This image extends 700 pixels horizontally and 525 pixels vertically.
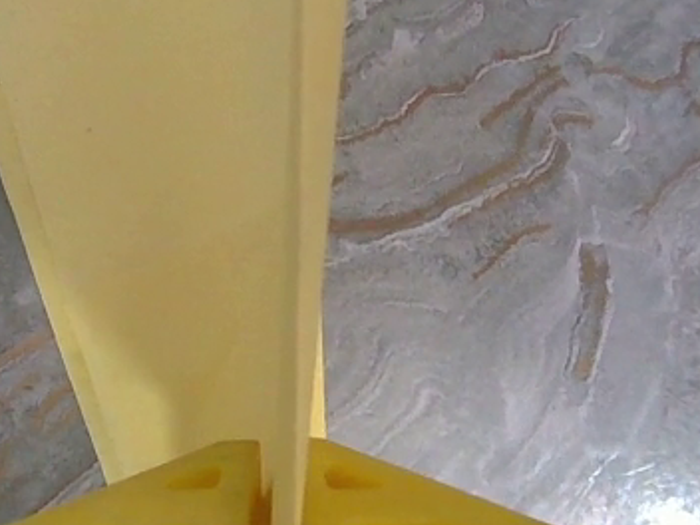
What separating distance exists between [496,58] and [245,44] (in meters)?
0.05

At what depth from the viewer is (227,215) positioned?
12.0 centimetres

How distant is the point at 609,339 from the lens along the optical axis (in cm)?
13.5

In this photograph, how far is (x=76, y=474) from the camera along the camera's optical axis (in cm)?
10.2

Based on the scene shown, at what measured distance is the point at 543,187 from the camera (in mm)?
140

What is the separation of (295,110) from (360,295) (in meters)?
0.03

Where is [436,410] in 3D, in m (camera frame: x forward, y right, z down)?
(0.121, 0.013, 0.022)

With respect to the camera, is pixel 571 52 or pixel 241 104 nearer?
pixel 241 104

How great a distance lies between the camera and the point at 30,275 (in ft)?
0.35

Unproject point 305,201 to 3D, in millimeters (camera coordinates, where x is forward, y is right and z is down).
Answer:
(122, -7, -10)

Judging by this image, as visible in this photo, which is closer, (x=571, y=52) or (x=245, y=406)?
(x=245, y=406)

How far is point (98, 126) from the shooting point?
11.9 cm

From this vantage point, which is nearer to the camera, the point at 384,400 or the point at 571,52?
the point at 384,400

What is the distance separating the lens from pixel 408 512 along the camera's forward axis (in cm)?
7.4

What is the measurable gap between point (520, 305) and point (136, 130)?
0.223 feet

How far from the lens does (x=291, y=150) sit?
0.13m

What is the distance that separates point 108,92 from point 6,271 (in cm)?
3.3

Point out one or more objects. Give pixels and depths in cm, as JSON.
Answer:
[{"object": "table", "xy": [647, 209], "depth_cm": 14.6}, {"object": "paper plane", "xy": [150, 108], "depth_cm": 12.2}]
